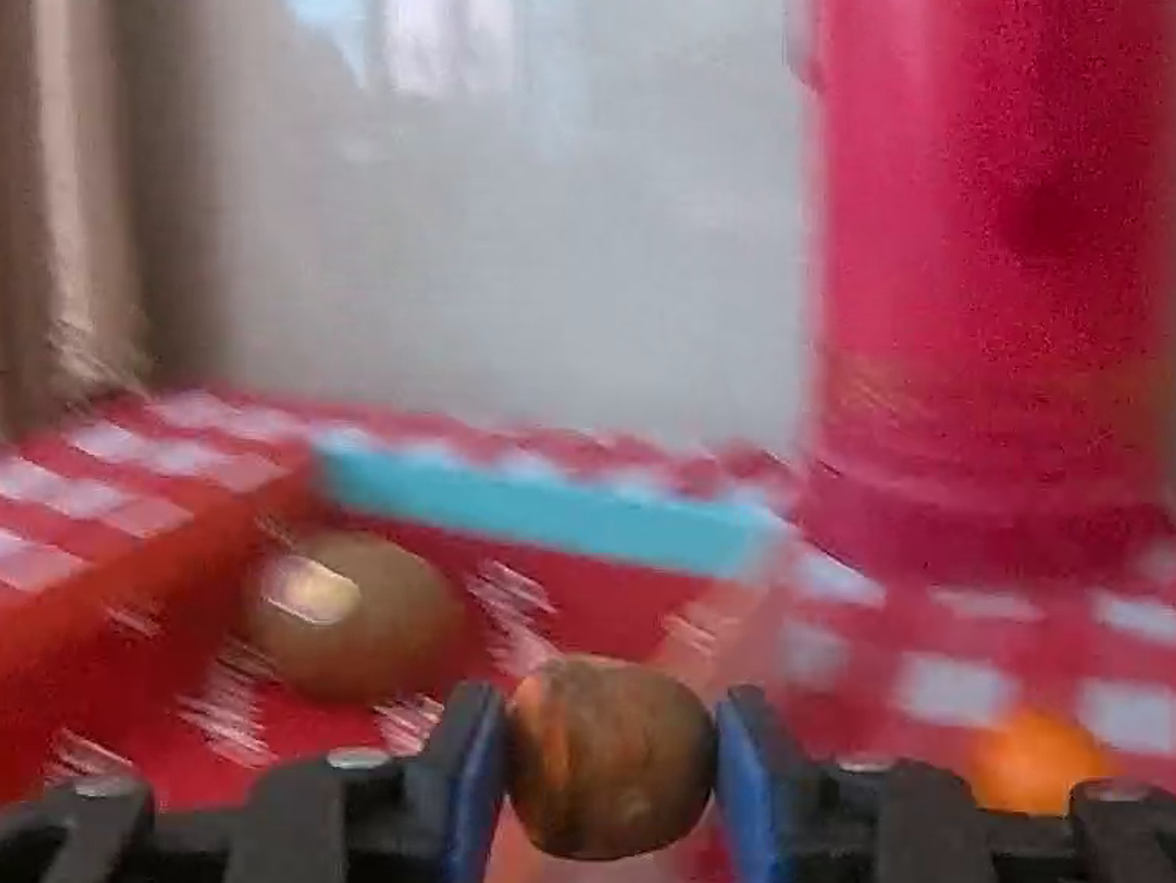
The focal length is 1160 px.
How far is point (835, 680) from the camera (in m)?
0.350
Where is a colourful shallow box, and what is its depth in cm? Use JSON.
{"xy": [549, 520], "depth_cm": 35.9}
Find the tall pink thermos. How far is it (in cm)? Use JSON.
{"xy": [999, 86], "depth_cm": 34.6}
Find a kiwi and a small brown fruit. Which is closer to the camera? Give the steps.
Kiwi: pixel (351, 616), depth ≈ 32.0 cm
Small brown fruit: pixel (612, 776), depth ≈ 11.6 cm
Comparison: 11.6 < 32.0
Closer to the camera: small brown fruit
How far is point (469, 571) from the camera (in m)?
0.375
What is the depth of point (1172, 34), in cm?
35.8
